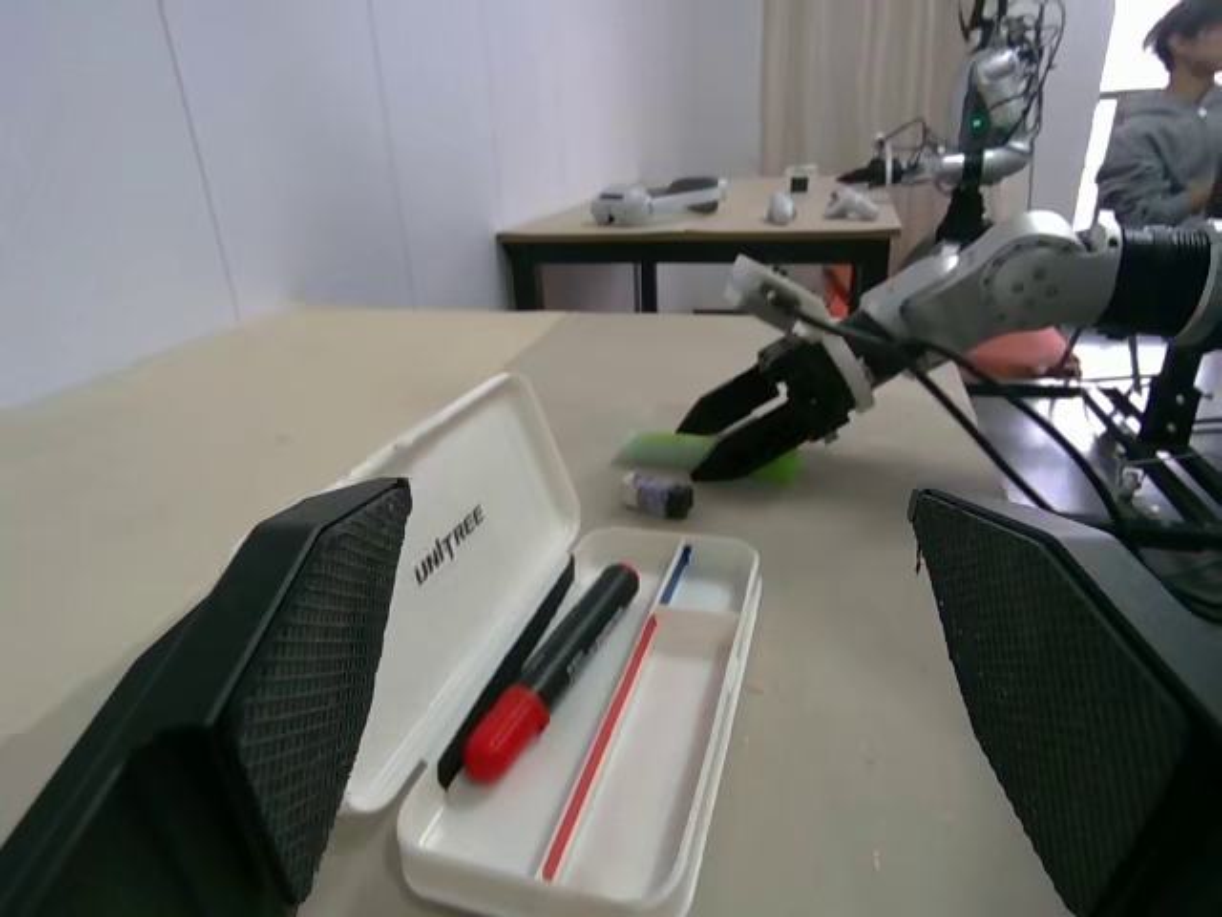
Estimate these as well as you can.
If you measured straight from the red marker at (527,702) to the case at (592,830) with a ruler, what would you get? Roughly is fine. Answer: Approximately 5 centimetres.
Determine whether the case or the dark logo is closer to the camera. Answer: The case.
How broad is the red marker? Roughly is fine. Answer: Approximately 2 centimetres.
